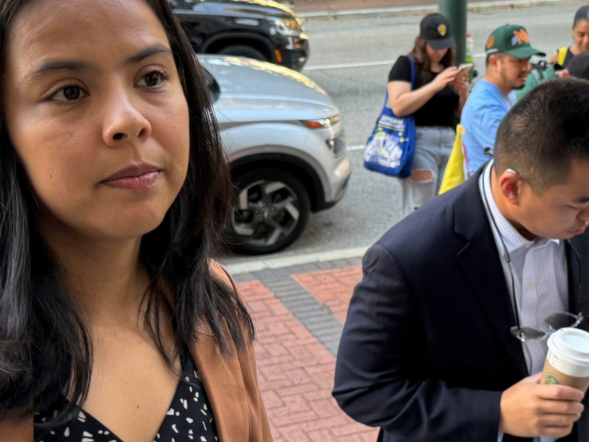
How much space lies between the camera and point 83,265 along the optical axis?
5.23ft

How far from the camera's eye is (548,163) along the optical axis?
2602 mm

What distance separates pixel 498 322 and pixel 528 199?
378mm

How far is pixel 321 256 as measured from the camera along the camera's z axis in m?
6.99

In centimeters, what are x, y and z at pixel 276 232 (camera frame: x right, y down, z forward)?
(-15, 10, 703)

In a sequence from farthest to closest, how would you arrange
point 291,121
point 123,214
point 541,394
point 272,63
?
point 272,63 > point 291,121 > point 541,394 > point 123,214

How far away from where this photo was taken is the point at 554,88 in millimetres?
2827

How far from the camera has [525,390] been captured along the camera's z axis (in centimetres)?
245

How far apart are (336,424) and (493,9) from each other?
17940 mm

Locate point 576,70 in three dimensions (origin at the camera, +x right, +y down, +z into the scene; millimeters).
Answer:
(2190, -1174, 6863)

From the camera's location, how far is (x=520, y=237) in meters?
2.68

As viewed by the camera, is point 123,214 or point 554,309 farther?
point 554,309

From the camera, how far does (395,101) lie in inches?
241

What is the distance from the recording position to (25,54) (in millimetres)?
1363

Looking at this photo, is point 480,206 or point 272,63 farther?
point 272,63

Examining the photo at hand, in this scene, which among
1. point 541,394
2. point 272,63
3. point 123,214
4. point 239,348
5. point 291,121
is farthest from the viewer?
point 272,63

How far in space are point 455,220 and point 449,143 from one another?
3.68 m

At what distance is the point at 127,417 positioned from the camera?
5.01ft

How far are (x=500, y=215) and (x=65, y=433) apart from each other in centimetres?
167

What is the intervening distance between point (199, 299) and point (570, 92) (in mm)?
1543

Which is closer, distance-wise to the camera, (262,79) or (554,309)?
(554,309)

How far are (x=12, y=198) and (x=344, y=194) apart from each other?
5.91 meters

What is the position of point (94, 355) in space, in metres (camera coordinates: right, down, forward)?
(-0.37, 0.25, 1.56)
